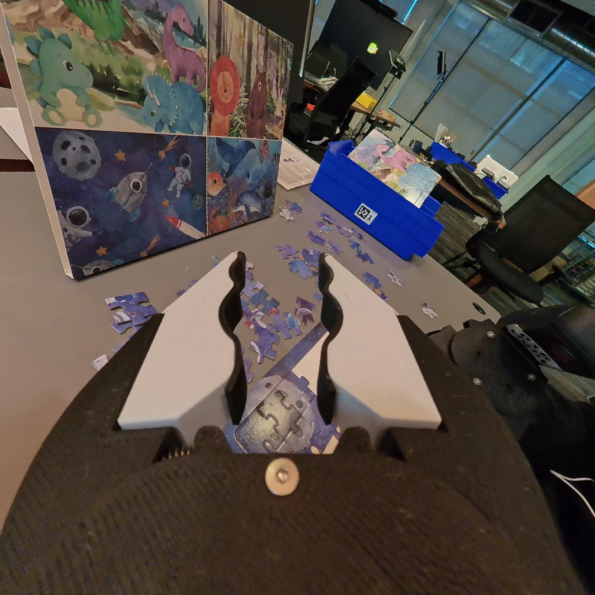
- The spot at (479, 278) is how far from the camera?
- 225.9 centimetres
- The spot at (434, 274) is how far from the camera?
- 65.1 centimetres
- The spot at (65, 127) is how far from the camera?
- 17.5 centimetres
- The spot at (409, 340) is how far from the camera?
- 8.6 centimetres
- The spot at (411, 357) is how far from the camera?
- 8.0 centimetres
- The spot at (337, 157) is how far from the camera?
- 55.8 centimetres
